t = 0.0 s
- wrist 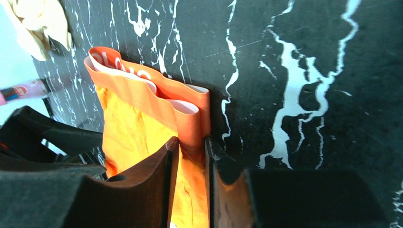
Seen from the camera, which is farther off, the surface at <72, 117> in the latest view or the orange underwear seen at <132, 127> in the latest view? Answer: the surface at <72, 117> in the latest view
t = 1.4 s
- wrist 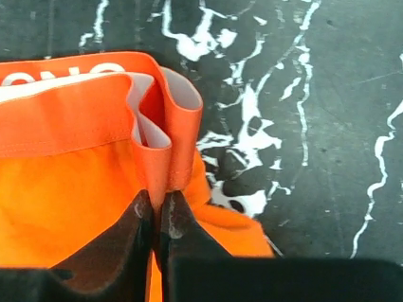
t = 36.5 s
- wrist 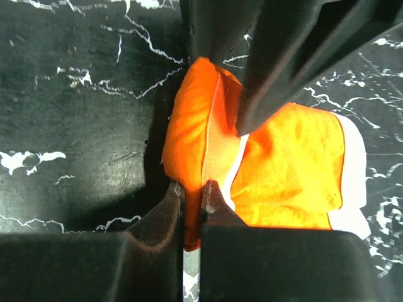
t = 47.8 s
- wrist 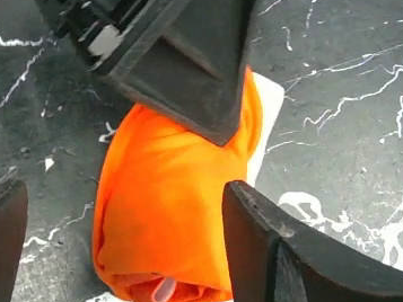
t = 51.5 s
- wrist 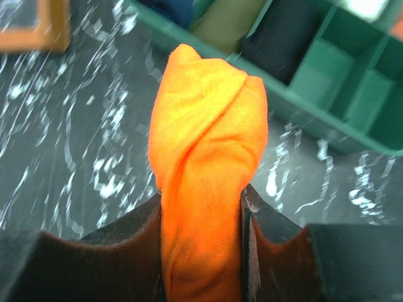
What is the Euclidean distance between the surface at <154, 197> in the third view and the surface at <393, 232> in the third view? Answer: approx. 24.8 cm
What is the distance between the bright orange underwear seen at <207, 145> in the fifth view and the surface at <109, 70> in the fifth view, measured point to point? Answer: approx. 25.5 cm
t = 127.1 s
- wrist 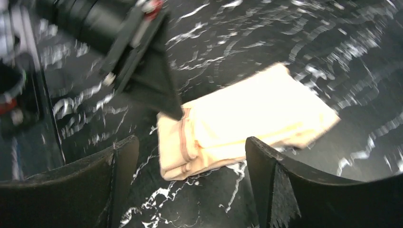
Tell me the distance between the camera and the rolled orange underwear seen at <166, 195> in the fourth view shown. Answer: approx. 18.9 cm
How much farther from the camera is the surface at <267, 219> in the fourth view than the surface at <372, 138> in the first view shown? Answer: 2.7 cm
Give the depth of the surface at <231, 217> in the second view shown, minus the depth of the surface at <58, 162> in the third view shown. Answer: 6.1 cm
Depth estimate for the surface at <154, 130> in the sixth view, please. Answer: approx. 26.9 cm
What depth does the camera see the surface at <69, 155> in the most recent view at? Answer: approx. 27.5 cm
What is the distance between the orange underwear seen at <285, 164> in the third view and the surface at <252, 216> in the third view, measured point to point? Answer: approx. 3.7 cm
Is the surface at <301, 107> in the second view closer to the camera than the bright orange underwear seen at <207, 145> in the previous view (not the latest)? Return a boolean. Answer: false
